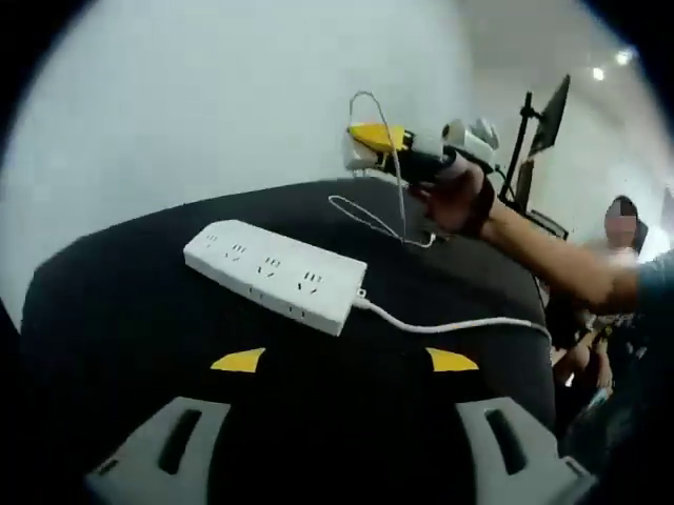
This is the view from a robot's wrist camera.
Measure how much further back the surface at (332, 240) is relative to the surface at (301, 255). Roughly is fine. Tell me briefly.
My estimate is 4 inches.
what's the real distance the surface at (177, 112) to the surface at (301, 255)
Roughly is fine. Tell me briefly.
Just about 15 inches.
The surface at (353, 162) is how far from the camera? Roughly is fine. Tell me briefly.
The surface at (353, 162) sits about 9 inches away.
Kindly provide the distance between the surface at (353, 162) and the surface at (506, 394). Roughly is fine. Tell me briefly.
Just about 11 inches.
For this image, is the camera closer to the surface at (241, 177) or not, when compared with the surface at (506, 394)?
No.
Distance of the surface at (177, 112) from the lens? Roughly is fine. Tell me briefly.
I'd say 10 inches.
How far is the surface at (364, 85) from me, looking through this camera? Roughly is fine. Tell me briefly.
24 inches from the camera.
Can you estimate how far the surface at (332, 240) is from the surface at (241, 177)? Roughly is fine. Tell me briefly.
12 inches or so.
